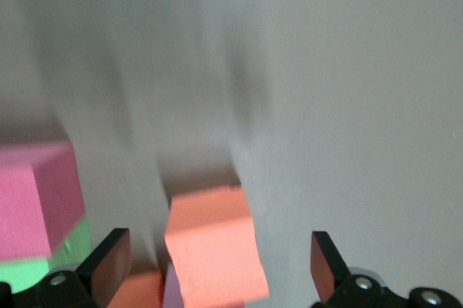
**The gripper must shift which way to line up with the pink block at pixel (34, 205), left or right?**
left

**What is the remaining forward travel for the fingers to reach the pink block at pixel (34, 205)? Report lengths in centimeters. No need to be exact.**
2 centimeters

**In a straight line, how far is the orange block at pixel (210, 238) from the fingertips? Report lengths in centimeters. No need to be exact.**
2 centimeters

